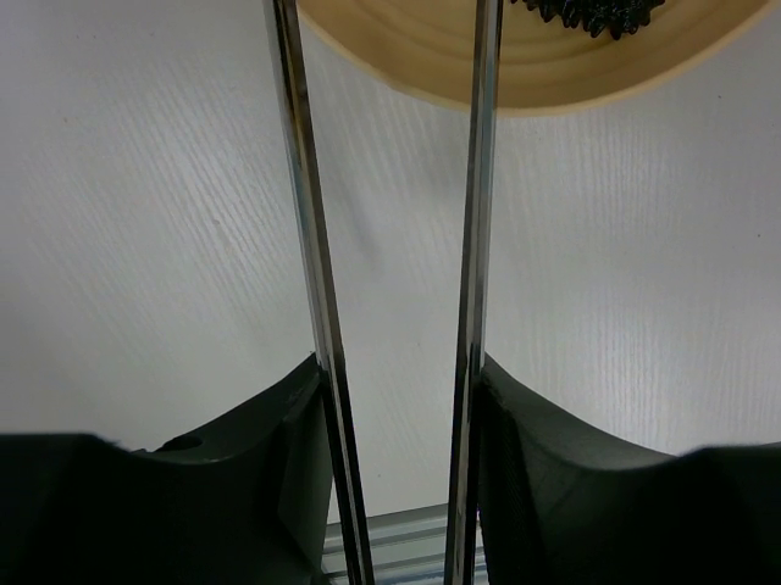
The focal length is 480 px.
To get my fingers lined up with the orange plate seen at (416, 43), which way and how far do I move sideways (centimetres)? -> Right by 0.5 centimetres
From the camera, how far is the orange plate (centimetres)? -> 15.9 centimetres
